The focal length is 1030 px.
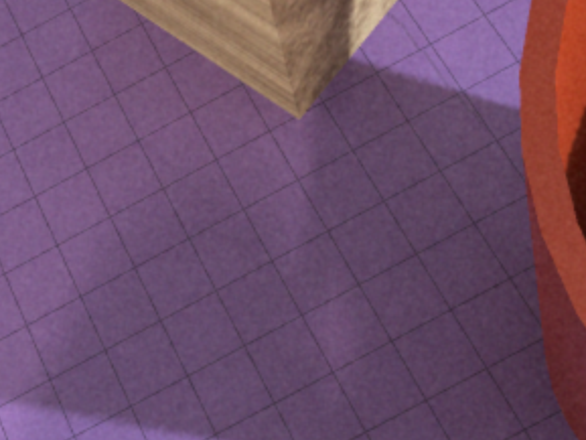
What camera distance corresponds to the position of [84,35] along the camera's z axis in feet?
0.687

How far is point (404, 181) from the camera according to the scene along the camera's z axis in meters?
0.192

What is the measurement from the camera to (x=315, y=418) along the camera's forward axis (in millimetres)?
180

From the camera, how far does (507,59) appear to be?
7.76 inches

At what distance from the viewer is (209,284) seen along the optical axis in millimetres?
190

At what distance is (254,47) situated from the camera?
179 millimetres

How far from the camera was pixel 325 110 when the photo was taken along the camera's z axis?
198mm
